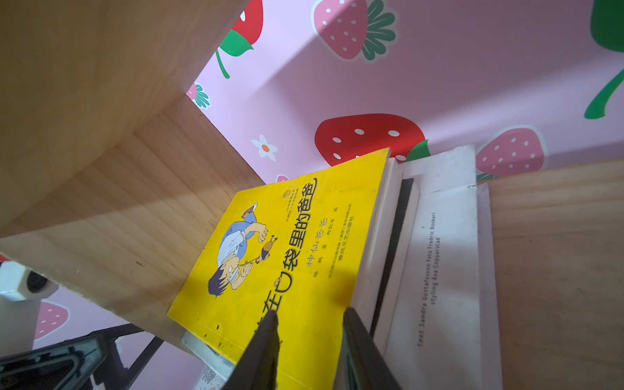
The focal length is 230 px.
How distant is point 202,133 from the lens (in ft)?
0.893

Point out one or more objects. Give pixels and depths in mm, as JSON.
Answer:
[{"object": "dark book", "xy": [394, 248], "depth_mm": 131}]

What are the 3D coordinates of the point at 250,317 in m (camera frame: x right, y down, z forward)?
(-0.039, 0.073, 0.145)

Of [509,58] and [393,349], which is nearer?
[393,349]

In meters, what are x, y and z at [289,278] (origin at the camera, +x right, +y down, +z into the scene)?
(-0.014, 0.049, 0.142)

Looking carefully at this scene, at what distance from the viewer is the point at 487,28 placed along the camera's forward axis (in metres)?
0.206

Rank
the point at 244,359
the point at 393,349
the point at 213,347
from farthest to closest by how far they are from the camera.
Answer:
1. the point at 213,347
2. the point at 393,349
3. the point at 244,359

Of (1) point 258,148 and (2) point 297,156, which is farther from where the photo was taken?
(1) point 258,148

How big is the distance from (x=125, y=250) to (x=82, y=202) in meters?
0.051

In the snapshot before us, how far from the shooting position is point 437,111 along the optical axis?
0.275m

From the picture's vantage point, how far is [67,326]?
46.0 centimetres

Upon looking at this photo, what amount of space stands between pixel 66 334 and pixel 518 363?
2.352 feet

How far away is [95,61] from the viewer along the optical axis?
0.092 metres

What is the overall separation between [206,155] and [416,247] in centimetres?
24.6

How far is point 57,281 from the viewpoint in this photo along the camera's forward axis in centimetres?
18.0

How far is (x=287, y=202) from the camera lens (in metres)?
0.202

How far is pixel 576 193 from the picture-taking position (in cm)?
14.0

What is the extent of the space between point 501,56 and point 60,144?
347mm
